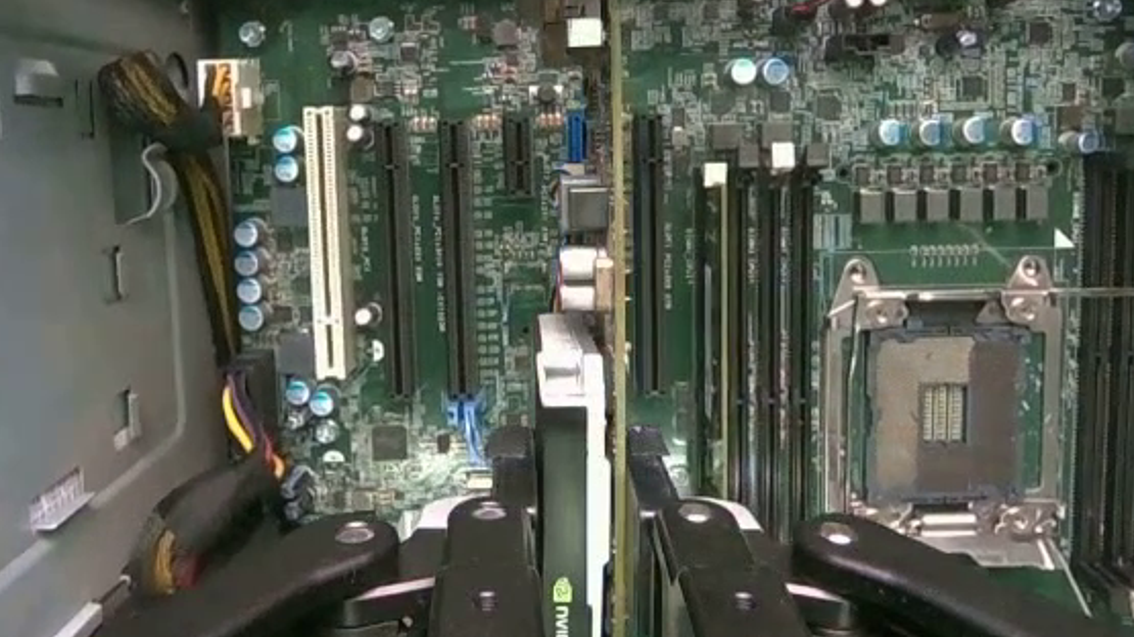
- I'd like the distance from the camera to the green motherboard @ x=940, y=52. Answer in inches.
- 10.0 in
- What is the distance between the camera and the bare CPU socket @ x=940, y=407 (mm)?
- 262 mm
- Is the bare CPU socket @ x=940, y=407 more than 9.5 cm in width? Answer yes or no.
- no
